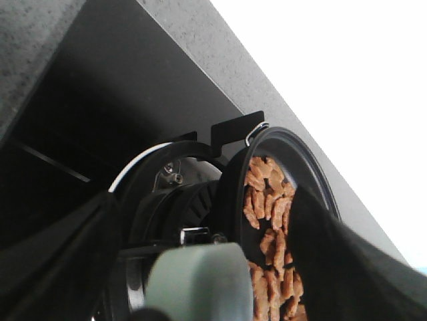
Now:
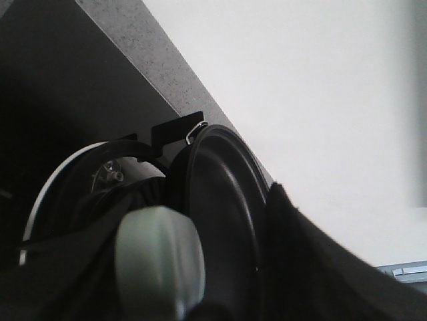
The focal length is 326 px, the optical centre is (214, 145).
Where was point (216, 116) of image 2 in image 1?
[278, 107]
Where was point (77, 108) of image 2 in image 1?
[140, 111]
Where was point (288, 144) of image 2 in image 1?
[358, 136]
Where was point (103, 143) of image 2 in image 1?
[163, 145]
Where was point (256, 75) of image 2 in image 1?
[324, 64]
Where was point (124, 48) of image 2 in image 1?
[185, 44]
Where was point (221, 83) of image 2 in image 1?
[284, 73]
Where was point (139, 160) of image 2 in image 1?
[198, 160]
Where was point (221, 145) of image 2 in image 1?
[282, 147]
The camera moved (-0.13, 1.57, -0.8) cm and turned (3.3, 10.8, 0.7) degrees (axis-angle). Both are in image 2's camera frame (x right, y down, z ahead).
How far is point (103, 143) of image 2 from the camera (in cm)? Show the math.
Same point in image 1: (163, 145)
Lens distortion: small
With the camera's turn undone = (163, 145) rotated by (-3.3, -10.8, -0.7) degrees = (97, 165)
Disparity in y = 165 - 143 = 22 px
Pixels from centre = 165 - 145 = 20 px
Depth = (focal length * move down - pixels from centre * move ahead) / disparity = (326 * 1.57 - 20 * (-0.8)) / 22 = (511.82 - (-16)) / 22 = 527.82 / 22 = 24.0 cm
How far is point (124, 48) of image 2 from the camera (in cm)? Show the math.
Same point in image 1: (185, 44)
Lens distortion: small
With the camera's turn undone = (185, 44) rotated by (-3.3, -10.8, -0.7) degrees = (121, 62)
Disparity in y = 62 - 48 = 14 px
Pixels from centre = 62 - 145 = -83 px
Depth = (focal length * move down - pixels from centre * move ahead) / disparity = (326 * 1.57 - (-83) * (-0.8)) / 14 = (511.82 - 66.4) / 14 = 445.42 / 14 = 31.8 cm
